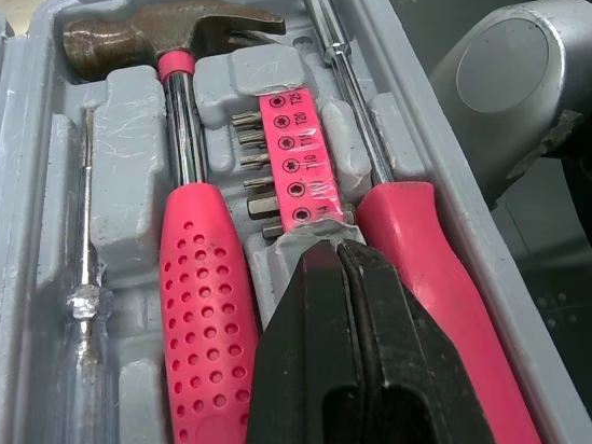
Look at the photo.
the point at (x=569, y=138) camera range:
24.6cm
foreground pick, the point at (x=574, y=156) vs the bit strip seen at (x=296, y=156):
The bit strip seen at (x=296, y=156)
the point at (x=183, y=356) depth from viewpoint:
9.3cm
